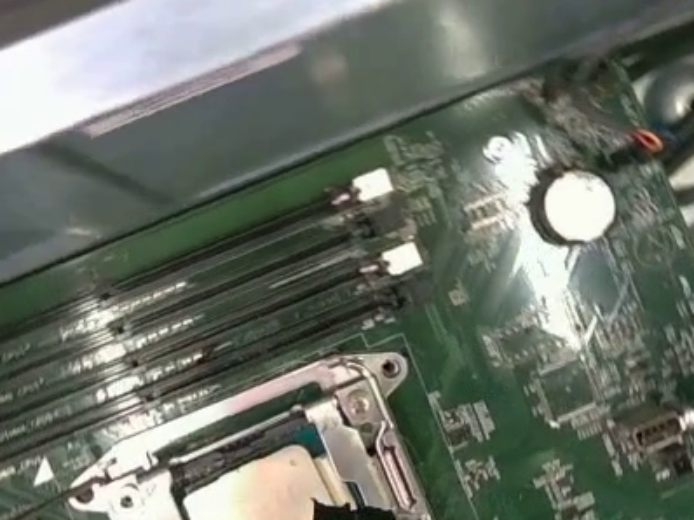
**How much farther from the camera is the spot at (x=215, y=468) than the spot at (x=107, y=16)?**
14.5 centimeters

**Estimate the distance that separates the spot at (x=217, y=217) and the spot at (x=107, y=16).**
15.0 centimeters

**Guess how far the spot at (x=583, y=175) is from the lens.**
20.0 centimeters

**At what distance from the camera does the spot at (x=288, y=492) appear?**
19.1 centimeters

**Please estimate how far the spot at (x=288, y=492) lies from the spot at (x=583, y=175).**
12.2 centimeters

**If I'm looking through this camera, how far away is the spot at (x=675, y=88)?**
22.4 centimeters

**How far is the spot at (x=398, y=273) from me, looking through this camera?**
18.4 centimeters

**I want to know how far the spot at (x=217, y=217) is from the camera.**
19.5 centimeters

